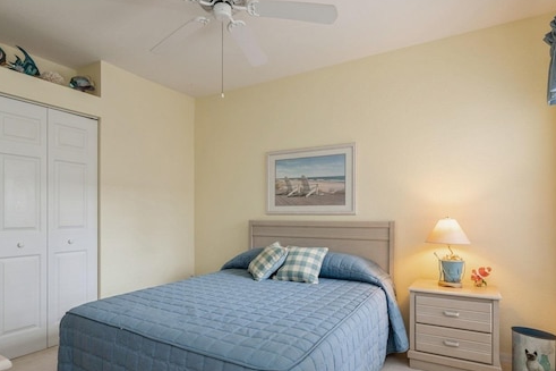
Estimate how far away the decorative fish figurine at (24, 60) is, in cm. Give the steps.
Edge pixels: (10, 63), (40, 74)
Actual size ≈ 26.7 cm
Apparent size = √((40 - 10)² + (74 - 63)²) = 32 px
Focal length ≈ 330 px
Distance from the camera = focal length × actual size / apparent size = 330 × 26.7 / 32 = 275.3 cm
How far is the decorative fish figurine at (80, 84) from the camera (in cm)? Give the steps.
Edge pixels: (69, 80), (95, 87)
Actual size ≈ 25.2 cm
Apparent size = √((95 - 69)² + (87 - 80)²) = 27 px
Distance from the camera = focal length × actual size / apparent size = 330 × 25.2 / 27 = 308.0 cm
